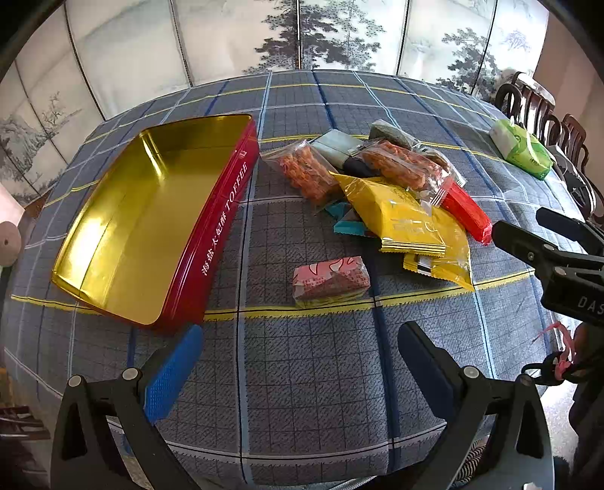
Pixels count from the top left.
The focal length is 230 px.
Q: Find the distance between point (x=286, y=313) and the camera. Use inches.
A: 6.5
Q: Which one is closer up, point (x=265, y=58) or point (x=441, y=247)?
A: point (x=441, y=247)
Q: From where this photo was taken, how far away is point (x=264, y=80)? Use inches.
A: 15.9
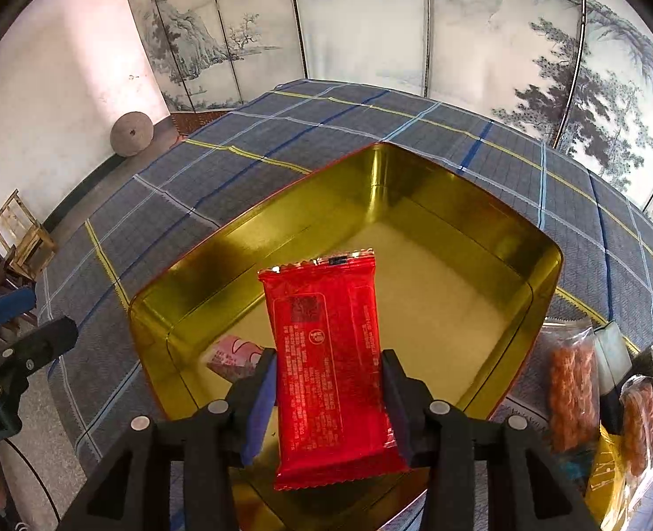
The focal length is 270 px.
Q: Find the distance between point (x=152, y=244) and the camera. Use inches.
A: 9.3
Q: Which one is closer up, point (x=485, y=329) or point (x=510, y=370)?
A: point (x=510, y=370)
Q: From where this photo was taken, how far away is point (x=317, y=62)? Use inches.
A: 34.7
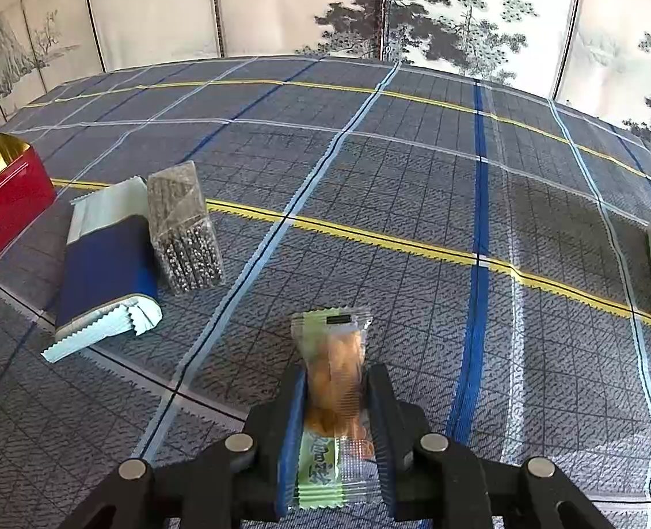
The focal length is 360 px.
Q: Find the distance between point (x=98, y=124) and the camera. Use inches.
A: 12.9
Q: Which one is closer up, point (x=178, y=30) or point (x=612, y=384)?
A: point (x=612, y=384)
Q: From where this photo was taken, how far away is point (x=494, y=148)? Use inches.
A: 9.9
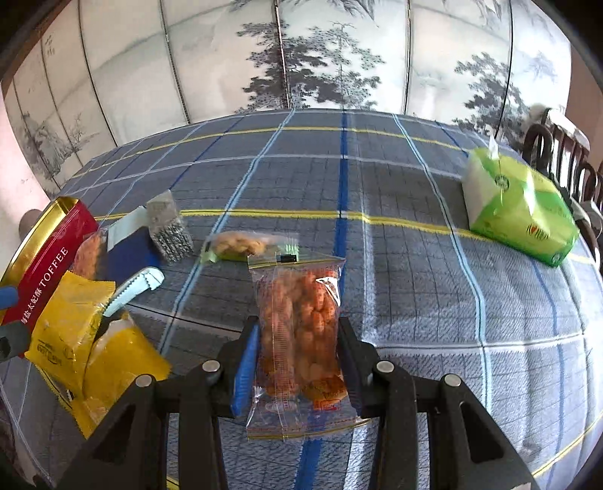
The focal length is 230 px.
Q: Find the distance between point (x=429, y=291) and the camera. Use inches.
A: 5.4
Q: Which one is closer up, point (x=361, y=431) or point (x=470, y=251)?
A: point (x=361, y=431)
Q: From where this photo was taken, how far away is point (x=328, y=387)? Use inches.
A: 3.7
